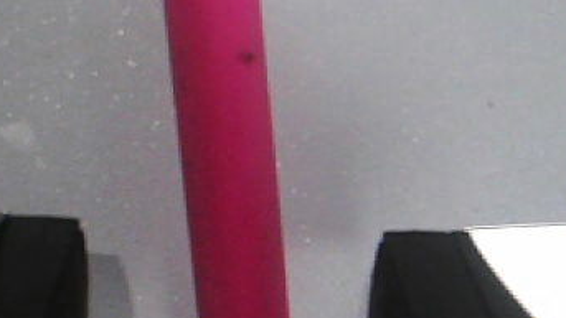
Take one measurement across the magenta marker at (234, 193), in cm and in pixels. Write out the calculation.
Physical size ≈ 1.5 cm
Opposite edges: (186, 198), (278, 189)
Size in pixels = √((278 - 186)² + (198 - 189)²) = 92 px
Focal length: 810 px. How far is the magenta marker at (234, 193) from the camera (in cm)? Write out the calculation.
Distance = focal length · physical size / size in pixels = 810 · 1.5 / 92 = 13.2 cm
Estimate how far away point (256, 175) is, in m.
0.127
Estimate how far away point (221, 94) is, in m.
0.124
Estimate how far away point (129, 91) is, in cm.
13.8
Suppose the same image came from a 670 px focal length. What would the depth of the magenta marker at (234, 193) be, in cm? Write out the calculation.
Distance = focal length · physical size / size in pixels = 670 · 1.5 / 92 = 10.9 cm
